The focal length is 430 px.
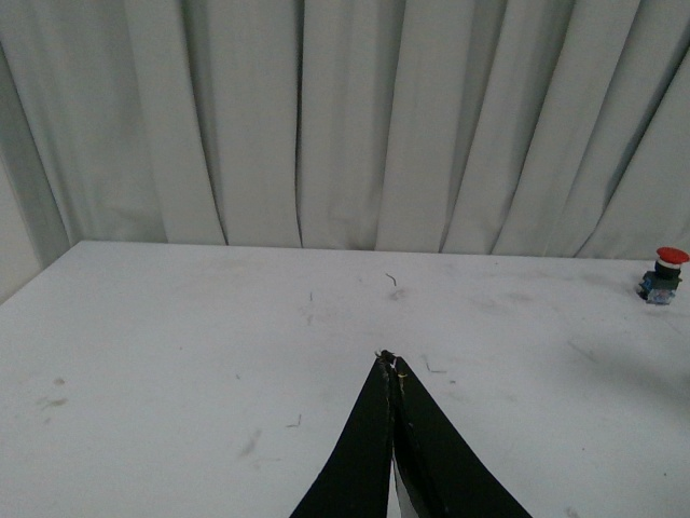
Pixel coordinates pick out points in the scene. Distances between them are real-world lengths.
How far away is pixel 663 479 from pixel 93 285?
685mm

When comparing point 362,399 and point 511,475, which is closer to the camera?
point 362,399

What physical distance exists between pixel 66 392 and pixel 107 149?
0.347m

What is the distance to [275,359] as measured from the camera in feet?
1.573

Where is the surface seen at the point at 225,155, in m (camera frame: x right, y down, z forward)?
(-0.167, -0.152, 0.599)

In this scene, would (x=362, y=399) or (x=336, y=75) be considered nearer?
(x=362, y=399)

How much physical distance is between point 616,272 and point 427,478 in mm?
740

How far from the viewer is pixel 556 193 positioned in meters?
0.615

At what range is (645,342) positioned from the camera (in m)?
0.529

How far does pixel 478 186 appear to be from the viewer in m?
0.617

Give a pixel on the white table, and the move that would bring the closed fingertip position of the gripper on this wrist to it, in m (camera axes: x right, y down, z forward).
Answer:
[194,356], offset (-0.178, 0.081, 0.380)

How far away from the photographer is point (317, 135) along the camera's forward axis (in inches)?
22.84

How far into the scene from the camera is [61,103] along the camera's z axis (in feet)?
1.852

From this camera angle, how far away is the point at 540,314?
57.2cm

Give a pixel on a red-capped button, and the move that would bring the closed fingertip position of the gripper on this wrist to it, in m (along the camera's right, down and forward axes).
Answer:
(660, 274), offset (0.425, -0.008, 0.484)

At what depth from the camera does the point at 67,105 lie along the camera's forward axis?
1.849ft

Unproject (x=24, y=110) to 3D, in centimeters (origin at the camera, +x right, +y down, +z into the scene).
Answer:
(-43.5, -20.9, 57.6)

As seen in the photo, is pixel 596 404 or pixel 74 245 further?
pixel 74 245

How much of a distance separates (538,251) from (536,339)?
8.60 inches
